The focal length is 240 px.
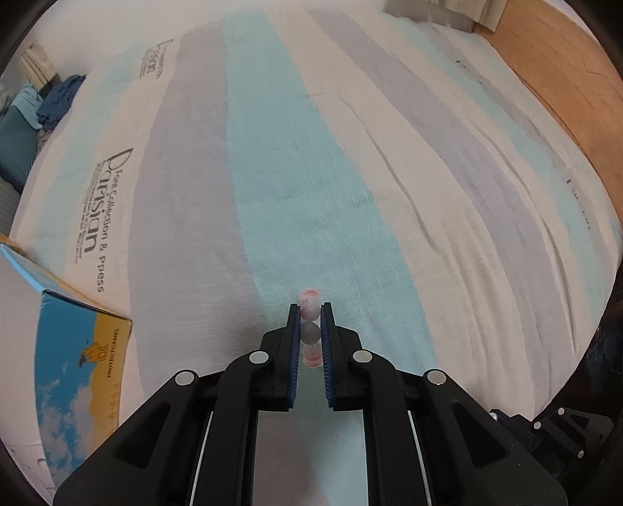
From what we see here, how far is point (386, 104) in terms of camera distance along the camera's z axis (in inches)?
13.74

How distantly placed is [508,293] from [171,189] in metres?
0.446

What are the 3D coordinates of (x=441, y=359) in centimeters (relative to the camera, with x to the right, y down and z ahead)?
(13.1, 10.2, 19.5)

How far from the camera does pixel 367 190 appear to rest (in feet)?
0.865

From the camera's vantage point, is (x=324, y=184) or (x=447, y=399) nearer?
(x=447, y=399)

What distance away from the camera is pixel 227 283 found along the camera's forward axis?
21.6 centimetres

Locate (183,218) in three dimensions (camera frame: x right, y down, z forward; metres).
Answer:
(-0.143, -0.042, 0.243)

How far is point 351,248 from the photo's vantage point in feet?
0.765

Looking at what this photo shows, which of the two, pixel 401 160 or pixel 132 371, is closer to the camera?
pixel 132 371

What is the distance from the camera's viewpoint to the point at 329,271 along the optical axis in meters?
0.223

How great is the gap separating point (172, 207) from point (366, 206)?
0.741ft

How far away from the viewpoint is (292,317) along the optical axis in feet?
0.351

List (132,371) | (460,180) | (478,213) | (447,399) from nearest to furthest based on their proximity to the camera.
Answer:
(447,399) < (132,371) < (478,213) < (460,180)

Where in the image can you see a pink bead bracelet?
[310,305]

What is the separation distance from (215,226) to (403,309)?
0.684 ft

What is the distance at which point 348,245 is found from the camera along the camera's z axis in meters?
0.235

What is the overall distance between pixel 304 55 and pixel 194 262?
0.523 m

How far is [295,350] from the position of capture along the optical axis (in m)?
0.087
